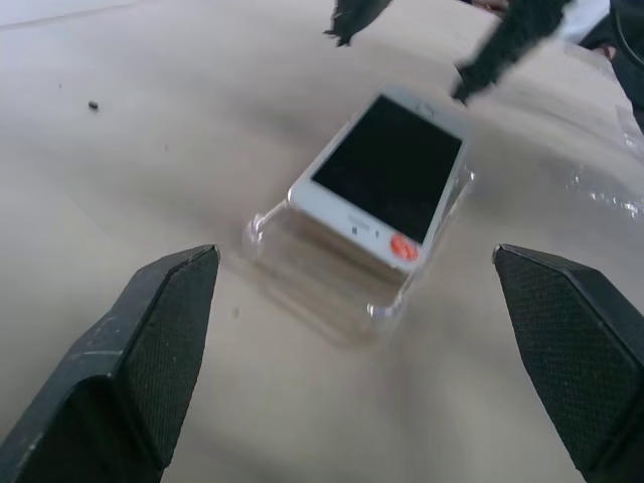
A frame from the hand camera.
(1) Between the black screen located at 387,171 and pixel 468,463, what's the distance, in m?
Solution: It's about 0.118 metres.
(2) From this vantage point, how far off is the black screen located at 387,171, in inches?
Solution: Roughly 7.0 inches.
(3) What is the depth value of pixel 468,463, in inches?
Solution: 4.0 inches or so.
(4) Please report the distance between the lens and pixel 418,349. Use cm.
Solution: Approximately 12.5 centimetres.
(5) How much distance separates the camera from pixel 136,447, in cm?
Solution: Approximately 6.2 centimetres.
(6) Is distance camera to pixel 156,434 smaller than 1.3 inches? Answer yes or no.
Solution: No
